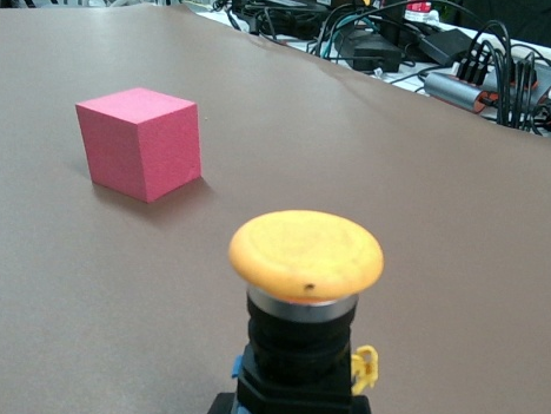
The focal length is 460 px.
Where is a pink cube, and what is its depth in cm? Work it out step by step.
Location: (140, 133)
Edge pixels: (87, 157), (198, 133)
Size in pixels = √((198 - 87)² + (157 - 133)²) = 114 px
Physical size ≈ 8.1 cm
Depth = focal length × physical size / size in pixels = 460 × 8.1 / 114 = 32.7 cm
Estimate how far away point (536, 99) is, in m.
0.625
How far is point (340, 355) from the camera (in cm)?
12.5
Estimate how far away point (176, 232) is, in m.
0.301
